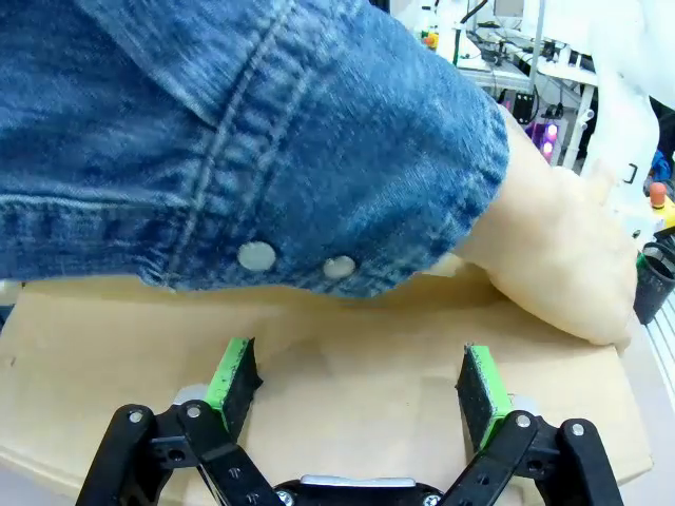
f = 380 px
Prompt: Find which of the spot at (639, 328) and the cardboard at pixel (116, 336) lies farther from the camera.
A) the spot at (639, 328)
B) the cardboard at pixel (116, 336)
Response: A

Prompt: Let me know how far beyond the spot at (55, 463) the spot at (649, 120) sits along the viewing direction.
A) 0.120 m
B) 0.191 m
C) 0.304 m
Response: C

Prompt: I need the actual distance from the cardboard at pixel (116, 336) to the spot at (639, 328), not the on-screen one.
A) 0.908 m
B) 0.414 m
C) 1.993 m
Response: B

Prompt: Need the closer of the spot at (167, 306) and the spot at (382, 448) to the camera.
A) the spot at (382, 448)
B) the spot at (167, 306)
Response: A

